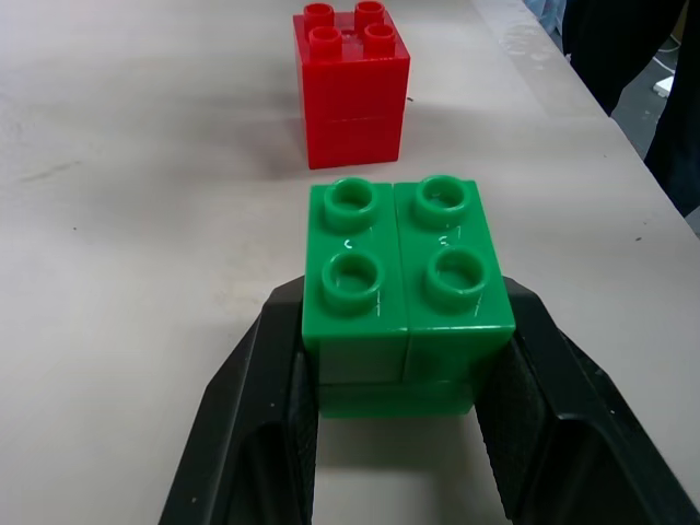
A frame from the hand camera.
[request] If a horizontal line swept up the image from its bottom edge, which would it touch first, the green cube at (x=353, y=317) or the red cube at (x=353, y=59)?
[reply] The green cube.
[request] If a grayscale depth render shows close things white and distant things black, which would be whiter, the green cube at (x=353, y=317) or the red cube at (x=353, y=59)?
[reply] The green cube.
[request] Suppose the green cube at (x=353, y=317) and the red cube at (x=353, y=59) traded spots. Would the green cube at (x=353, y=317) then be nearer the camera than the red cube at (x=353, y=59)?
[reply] No.
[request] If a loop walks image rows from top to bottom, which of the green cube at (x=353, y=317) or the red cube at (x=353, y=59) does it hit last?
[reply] The green cube.
